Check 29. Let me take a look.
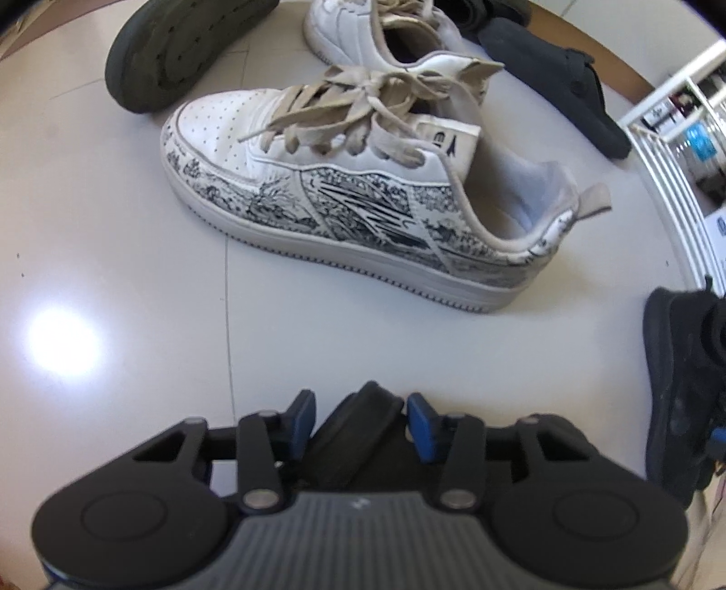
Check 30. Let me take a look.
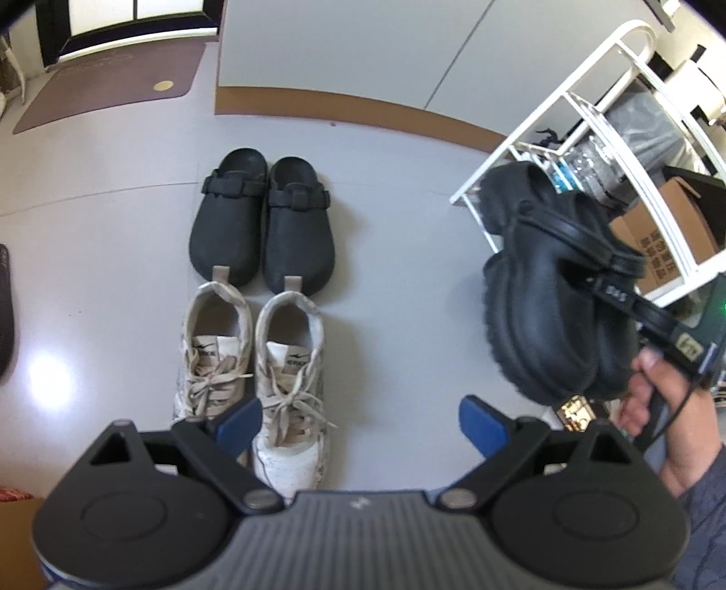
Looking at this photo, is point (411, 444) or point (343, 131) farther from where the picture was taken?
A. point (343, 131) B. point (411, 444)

A. point (343, 131)

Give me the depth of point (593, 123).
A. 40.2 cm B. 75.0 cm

A. 40.2 cm

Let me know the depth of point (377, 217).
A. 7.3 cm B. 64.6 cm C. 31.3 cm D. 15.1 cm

B. 64.6 cm

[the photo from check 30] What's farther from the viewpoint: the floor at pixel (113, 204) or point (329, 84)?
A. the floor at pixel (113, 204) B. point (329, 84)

B. point (329, 84)

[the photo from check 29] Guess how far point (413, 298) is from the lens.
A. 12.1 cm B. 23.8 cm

B. 23.8 cm

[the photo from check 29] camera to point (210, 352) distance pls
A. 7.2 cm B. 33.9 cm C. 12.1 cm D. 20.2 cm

D. 20.2 cm

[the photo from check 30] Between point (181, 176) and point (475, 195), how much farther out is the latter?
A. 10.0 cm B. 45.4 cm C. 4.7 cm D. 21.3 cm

D. 21.3 cm

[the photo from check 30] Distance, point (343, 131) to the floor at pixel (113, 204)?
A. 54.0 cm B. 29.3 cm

A. 54.0 cm

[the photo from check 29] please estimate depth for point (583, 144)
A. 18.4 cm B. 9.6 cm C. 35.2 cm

C. 35.2 cm

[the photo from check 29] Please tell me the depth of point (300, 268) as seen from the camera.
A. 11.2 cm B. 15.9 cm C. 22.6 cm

C. 22.6 cm

